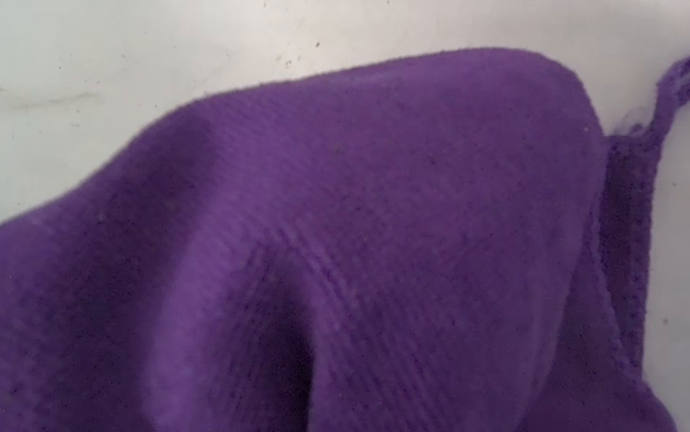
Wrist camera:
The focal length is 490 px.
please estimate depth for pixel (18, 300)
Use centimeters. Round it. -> 6
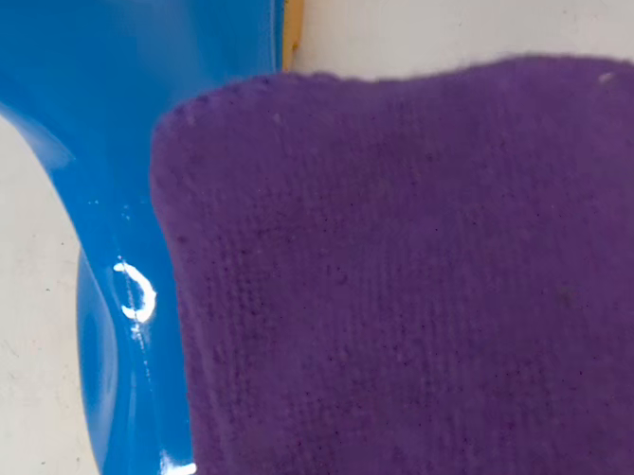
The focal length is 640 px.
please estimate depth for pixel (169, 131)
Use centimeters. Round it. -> 11
